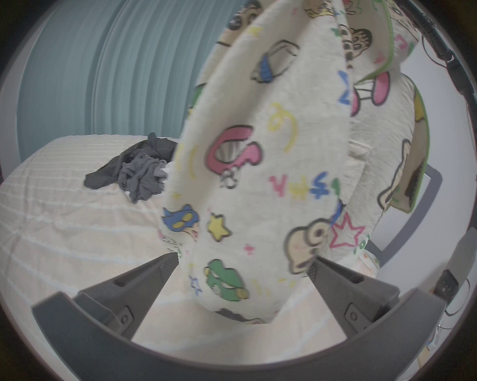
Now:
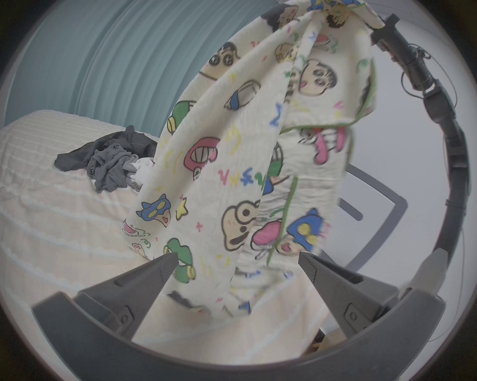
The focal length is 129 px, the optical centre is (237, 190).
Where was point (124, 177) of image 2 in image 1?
[157, 183]
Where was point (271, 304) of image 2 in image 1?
[317, 293]
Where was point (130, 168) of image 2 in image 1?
[161, 174]
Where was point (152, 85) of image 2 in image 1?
[161, 90]
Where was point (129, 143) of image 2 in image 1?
[155, 150]
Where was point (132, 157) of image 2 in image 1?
[160, 163]
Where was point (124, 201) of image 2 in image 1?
[161, 207]
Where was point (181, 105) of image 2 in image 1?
moved
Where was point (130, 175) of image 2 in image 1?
[163, 181]
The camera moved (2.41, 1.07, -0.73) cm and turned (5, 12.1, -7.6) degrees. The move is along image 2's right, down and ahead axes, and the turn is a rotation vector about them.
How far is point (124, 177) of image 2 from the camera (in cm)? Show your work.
Same point in image 1: (157, 183)
Lens distortion: too large to triangulate
Estimated depth ≈ 31.6 cm
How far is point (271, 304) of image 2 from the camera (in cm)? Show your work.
Same point in image 1: (317, 293)
Lens distortion: too large to triangulate
Estimated depth ≈ 23.2 cm
